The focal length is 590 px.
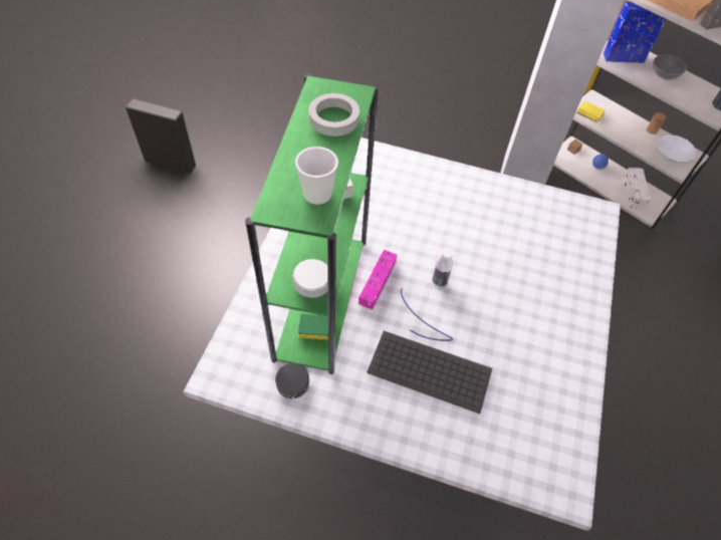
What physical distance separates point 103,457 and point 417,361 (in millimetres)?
1170

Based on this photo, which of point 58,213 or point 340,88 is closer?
point 340,88

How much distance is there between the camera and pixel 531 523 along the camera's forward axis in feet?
6.266

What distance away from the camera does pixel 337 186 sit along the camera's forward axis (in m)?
1.124

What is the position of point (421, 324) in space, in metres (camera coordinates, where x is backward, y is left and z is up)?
(-1.605, -0.166, -0.149)

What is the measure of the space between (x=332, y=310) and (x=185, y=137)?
64.90 inches

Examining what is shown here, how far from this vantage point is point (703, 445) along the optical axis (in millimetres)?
2085

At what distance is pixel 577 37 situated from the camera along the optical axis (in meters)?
2.028

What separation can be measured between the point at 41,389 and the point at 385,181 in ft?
4.662

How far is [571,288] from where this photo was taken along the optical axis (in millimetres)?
1694

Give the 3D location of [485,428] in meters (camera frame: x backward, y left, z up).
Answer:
(-1.444, -0.307, -0.388)

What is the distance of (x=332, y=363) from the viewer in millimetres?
1459

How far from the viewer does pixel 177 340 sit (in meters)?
2.236

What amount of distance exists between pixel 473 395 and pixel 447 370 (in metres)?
0.090

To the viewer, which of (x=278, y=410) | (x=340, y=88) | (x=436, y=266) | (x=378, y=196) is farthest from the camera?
(x=378, y=196)

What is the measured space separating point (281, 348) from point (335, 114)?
0.626 meters

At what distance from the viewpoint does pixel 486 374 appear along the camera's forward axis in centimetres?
151.1

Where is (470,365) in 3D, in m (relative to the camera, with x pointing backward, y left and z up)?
(-1.521, -0.284, -0.248)

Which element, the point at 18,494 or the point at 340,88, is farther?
the point at 18,494

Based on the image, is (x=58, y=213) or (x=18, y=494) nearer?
(x=18, y=494)

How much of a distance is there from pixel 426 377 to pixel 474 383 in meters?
0.123

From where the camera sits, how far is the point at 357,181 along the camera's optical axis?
1510 millimetres

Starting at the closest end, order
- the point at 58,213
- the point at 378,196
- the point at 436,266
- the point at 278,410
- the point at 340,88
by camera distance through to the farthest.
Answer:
1. the point at 340,88
2. the point at 278,410
3. the point at 436,266
4. the point at 378,196
5. the point at 58,213
